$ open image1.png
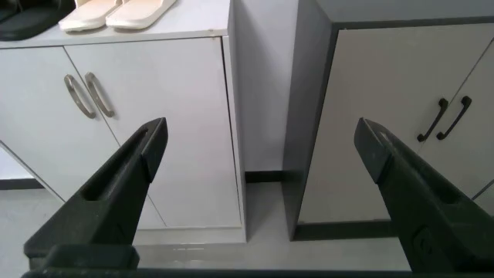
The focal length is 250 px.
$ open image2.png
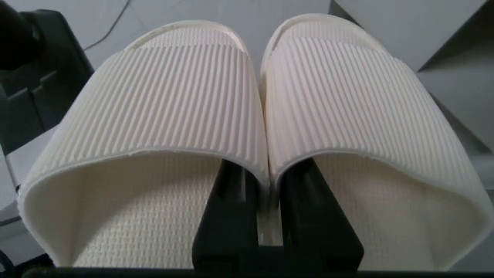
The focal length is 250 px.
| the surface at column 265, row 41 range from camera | 29.7 inches. |
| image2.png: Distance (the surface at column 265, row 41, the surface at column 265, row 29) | 1.5 inches. |
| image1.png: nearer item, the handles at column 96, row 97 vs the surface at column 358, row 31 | The surface at column 358, row 31. |
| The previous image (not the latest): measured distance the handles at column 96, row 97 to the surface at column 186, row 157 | 10.6 inches. |
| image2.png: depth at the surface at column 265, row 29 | 30.0 inches. |
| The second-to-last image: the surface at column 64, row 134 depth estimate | 24.6 inches. |
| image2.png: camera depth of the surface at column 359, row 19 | 22.2 inches. |
